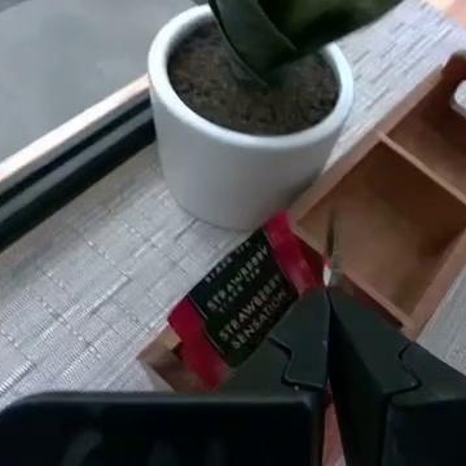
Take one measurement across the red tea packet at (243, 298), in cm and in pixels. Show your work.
Real span ~ 6.7 cm
Endpoints: (183, 359), (299, 243)
Span in the image = sqrt((299 - 183)**2 + (359 - 243)**2) = 164 px
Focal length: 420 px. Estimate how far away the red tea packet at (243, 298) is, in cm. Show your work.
Distance from the camera = focal length * real span / span in the image = 420 * 6.7 / 164 = 17.2 cm
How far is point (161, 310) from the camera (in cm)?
20.8
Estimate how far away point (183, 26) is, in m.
0.19
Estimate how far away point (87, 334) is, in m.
0.20
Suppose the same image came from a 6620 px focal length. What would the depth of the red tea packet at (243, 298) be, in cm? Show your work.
Distance from the camera = focal length * real span / span in the image = 6620 * 6.7 / 164 = 270.5 cm
